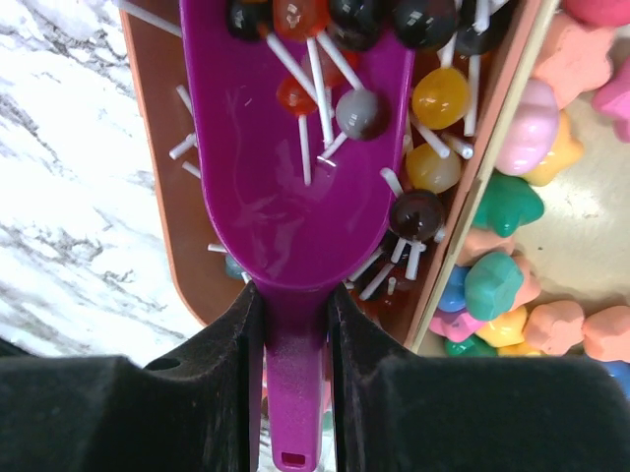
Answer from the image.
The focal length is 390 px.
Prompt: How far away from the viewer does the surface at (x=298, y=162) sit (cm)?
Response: The depth is 13.0 centimetres.

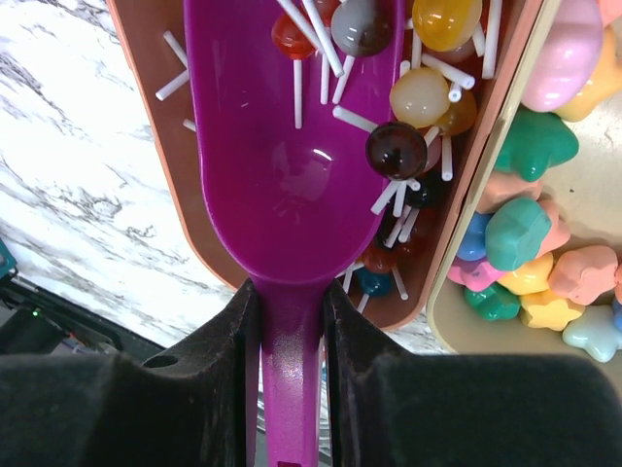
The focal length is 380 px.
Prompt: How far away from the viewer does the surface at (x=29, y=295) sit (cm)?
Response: The depth is 45.0 centimetres.

